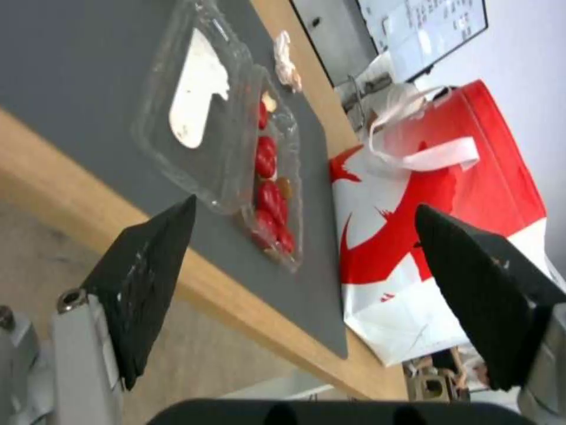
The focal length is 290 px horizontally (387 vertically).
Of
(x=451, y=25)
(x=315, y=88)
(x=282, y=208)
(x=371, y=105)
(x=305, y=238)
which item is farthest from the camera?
(x=451, y=25)

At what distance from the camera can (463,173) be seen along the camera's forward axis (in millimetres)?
376

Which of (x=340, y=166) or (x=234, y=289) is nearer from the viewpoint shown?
(x=234, y=289)

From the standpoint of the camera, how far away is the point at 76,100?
0.612ft

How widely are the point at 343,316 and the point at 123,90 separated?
36.9cm

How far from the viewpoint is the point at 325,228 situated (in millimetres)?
490

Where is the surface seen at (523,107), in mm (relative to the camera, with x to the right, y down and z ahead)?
(2520, -840, 2956)

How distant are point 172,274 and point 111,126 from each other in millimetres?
142

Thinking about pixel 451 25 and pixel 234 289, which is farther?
pixel 451 25

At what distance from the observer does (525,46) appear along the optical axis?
2779 mm

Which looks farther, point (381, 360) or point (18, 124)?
point (381, 360)

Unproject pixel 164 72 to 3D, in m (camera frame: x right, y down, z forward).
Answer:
(-0.108, -0.098, 0.264)

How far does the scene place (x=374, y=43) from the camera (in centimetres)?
314.7

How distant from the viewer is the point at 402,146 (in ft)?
1.52

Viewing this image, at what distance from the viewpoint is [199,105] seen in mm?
288

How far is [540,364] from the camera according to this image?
69 millimetres

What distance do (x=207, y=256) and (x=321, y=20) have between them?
3.38 metres

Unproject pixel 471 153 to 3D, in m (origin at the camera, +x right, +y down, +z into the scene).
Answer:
(0.244, -0.059, 0.366)

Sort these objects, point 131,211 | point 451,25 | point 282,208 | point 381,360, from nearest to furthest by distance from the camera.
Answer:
point 131,211, point 282,208, point 381,360, point 451,25

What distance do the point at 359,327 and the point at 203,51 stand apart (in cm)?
36.8

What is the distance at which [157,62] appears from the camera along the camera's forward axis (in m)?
0.26

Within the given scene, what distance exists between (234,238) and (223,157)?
0.217ft

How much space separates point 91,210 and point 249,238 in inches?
6.06
